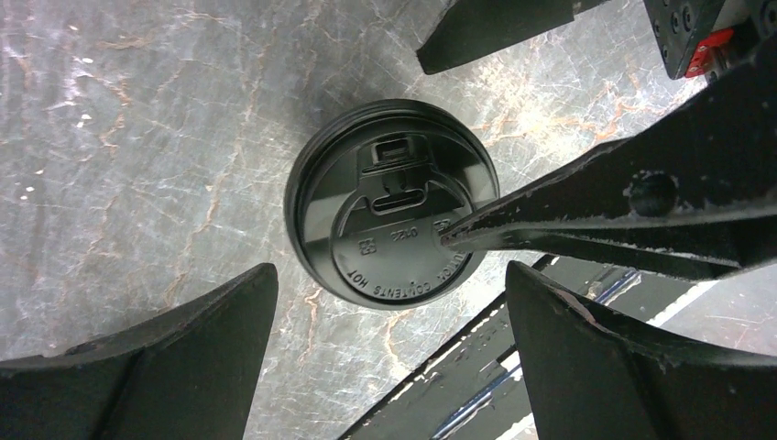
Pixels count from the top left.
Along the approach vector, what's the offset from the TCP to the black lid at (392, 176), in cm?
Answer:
about 2.4 centimetres
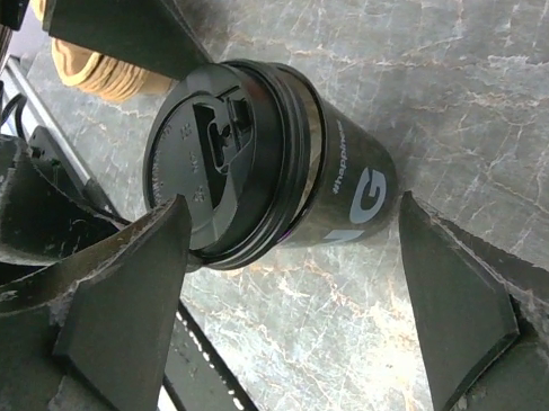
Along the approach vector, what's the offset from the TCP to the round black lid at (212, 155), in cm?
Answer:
about 4.2 centimetres
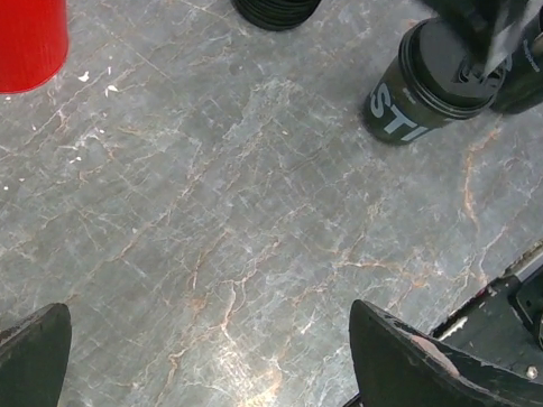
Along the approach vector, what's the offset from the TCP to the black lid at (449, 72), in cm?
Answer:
about 26.8 centimetres
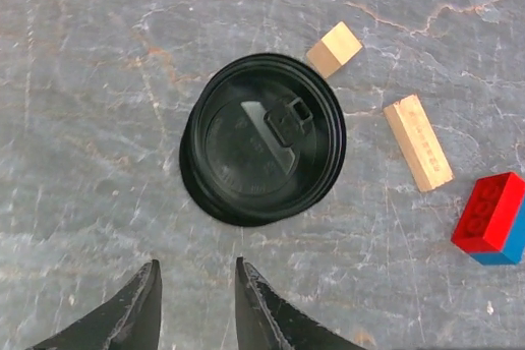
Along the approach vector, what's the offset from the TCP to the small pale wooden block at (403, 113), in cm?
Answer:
about 20.1 centimetres
